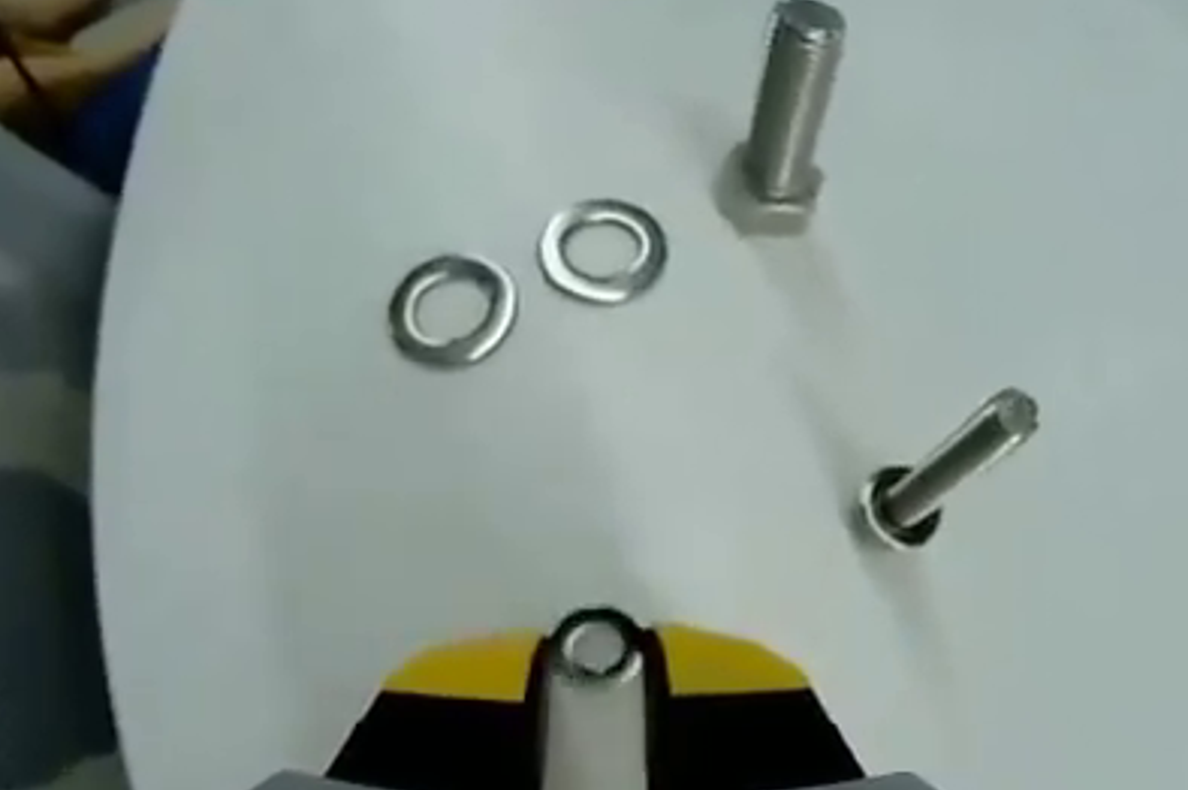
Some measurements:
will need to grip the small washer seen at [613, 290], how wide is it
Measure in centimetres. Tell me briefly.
Around 3.5 cm across.
